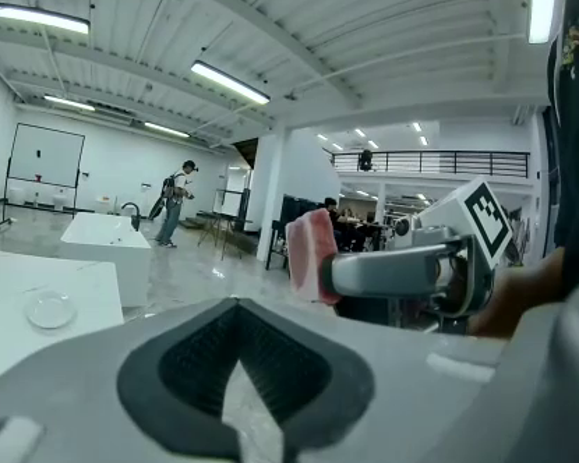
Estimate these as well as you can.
### Quick check: how far is point (184, 41) from point (204, 290) in metres? Reply in plain English.
They're about 3.10 m apart.

### Quick one: depth of point (204, 290) in metres? Reply in plain English.
2.36 m from the camera.

### How far from the camera would you say point (184, 41) is in metres? Reply in plain English.
I'd estimate 1.66 m.

### What is the distance between the camera and point (39, 152) in metres? Reply in plain English.
I'd say 1.67 m.

### Which of point (84, 290) and point (242, 57) is the camera farther from? Reply in plain English.
Point (242, 57), I'd say.

### Could you estimate how far point (113, 226) is from the camera in metres? Reply in plain English.
2.14 m or so.

